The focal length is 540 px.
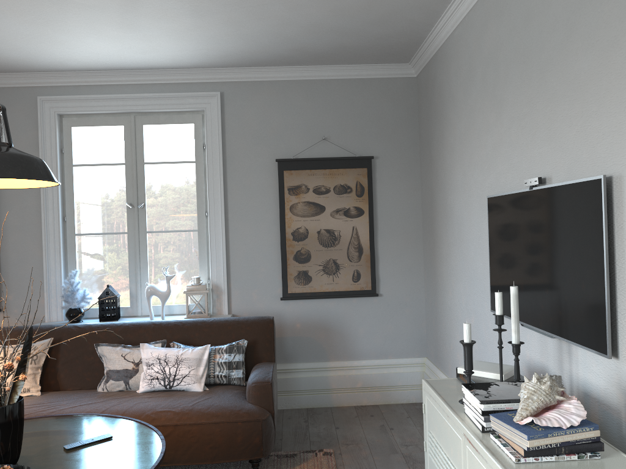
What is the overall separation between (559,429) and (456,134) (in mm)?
2269

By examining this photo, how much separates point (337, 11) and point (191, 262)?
2248 millimetres

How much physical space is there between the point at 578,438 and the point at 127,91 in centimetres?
397

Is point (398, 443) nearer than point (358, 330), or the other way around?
point (398, 443)

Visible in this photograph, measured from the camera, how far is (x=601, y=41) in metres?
1.83

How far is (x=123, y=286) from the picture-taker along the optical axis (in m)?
4.38

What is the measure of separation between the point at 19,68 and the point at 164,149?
1.21m

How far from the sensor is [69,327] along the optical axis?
12.3 ft

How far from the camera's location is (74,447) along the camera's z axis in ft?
7.92

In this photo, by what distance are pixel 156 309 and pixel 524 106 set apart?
318 cm

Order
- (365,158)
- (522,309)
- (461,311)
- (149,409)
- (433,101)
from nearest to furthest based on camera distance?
(522,309) → (149,409) → (461,311) → (433,101) → (365,158)

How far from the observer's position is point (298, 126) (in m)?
4.39

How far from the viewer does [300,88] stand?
439 cm

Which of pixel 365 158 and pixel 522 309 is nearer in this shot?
pixel 522 309

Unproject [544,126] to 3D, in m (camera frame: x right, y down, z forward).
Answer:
(0.96, -0.44, 2.26)

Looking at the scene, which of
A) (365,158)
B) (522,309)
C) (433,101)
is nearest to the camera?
(522,309)

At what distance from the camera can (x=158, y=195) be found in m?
4.39

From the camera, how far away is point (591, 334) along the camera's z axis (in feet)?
6.18

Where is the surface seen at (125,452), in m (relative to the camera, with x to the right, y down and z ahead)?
(-0.82, 0.96, 2.36)

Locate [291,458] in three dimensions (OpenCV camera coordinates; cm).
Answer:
(-13, 142, 336)

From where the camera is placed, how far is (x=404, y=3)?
125 inches

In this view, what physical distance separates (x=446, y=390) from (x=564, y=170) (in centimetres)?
99

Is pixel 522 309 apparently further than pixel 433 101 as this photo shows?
No
